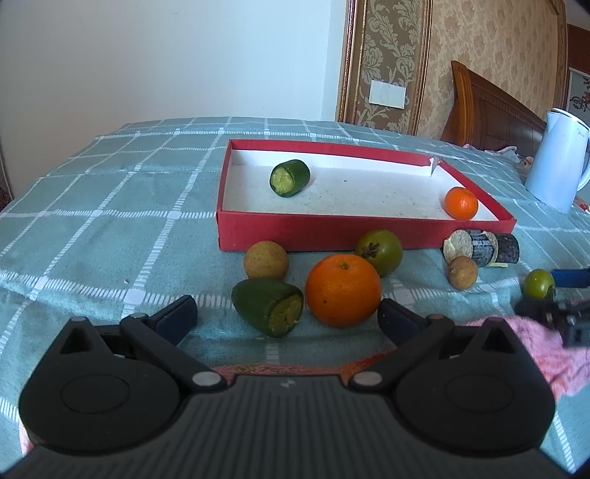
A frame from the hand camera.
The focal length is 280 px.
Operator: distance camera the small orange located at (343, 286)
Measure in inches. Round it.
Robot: 5 in
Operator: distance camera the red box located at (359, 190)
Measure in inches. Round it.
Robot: 12 in
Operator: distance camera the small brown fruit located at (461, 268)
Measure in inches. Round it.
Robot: 7 in
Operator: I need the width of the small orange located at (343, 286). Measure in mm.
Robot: 41 mm
